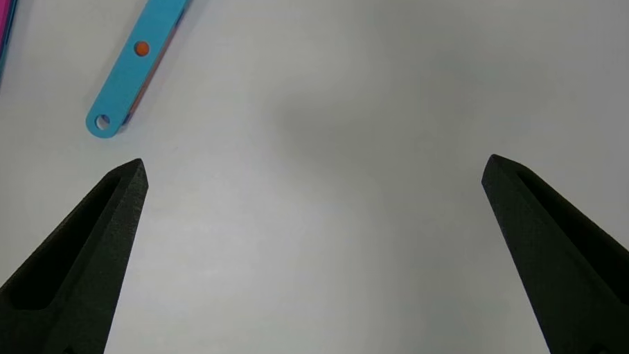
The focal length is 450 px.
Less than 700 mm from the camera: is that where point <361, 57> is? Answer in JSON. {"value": true}
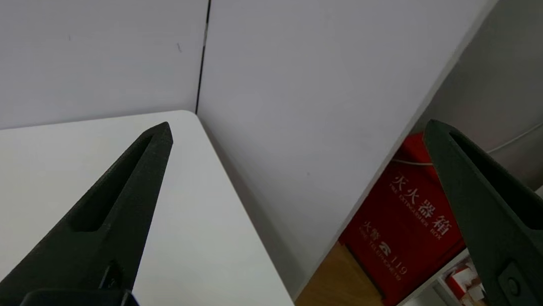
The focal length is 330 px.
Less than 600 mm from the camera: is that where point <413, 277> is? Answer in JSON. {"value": false}
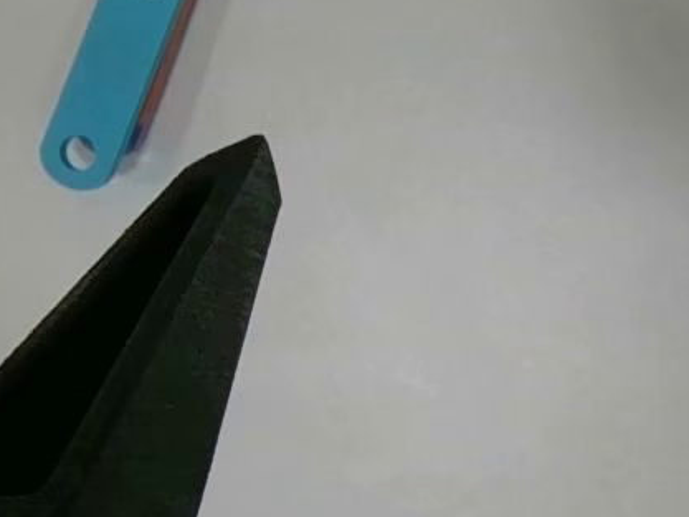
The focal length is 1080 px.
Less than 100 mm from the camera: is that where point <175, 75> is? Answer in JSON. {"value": false}
